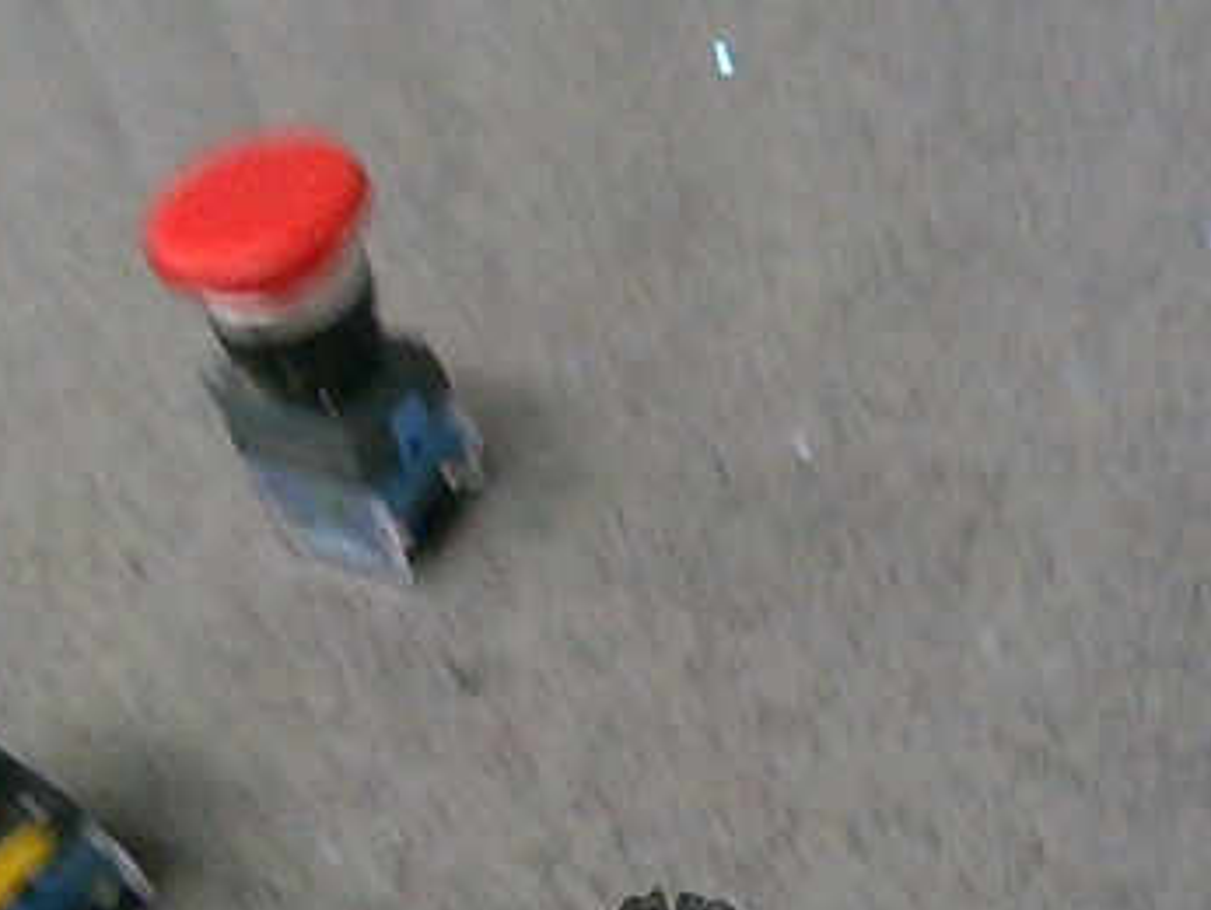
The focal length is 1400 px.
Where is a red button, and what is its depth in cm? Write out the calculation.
Pixel: (267, 211)
Edges: (152, 215), (362, 215)
Apparent span = 362 - 152 = 210 px
Physical span: about 3.7 cm
Depth = focal length * physical span / apparent span = 1400 * 3.7 / 210 = 24.7 cm
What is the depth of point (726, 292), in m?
0.315
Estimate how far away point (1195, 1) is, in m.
0.349
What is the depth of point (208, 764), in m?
0.259
